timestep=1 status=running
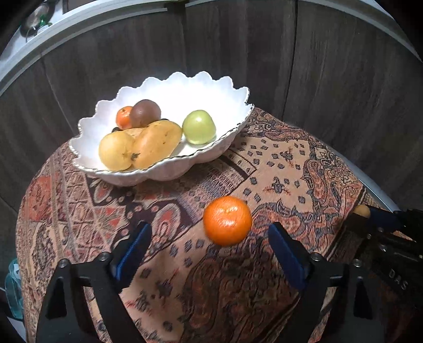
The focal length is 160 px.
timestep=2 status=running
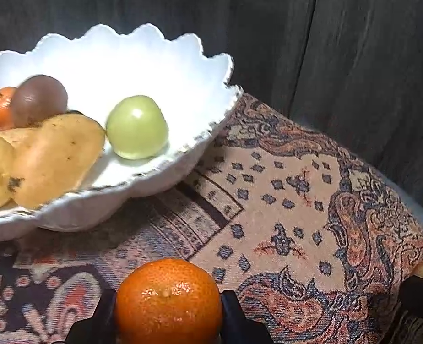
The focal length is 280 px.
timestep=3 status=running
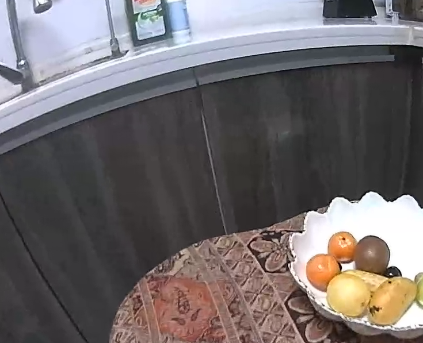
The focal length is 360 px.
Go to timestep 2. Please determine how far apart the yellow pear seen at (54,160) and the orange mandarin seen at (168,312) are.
Roughly 11.7 centimetres
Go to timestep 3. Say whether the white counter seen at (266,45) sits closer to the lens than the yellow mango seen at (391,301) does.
No
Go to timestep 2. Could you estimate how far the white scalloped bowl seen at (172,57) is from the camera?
Roughly 26.7 centimetres
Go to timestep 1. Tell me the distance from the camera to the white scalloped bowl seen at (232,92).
Roughly 24.0 centimetres
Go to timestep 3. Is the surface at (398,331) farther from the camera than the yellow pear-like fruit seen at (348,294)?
No
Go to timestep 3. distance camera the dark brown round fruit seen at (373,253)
Roughly 44.0 centimetres
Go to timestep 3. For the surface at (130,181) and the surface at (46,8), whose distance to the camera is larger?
The surface at (46,8)
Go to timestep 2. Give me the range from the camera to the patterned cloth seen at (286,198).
Roughly 20.5 centimetres
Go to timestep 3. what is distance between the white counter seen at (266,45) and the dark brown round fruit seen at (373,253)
Roughly 37.2 centimetres
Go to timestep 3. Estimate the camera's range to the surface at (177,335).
Roughly 44.7 centimetres
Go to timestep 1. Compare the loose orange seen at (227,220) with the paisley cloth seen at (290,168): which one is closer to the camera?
The loose orange
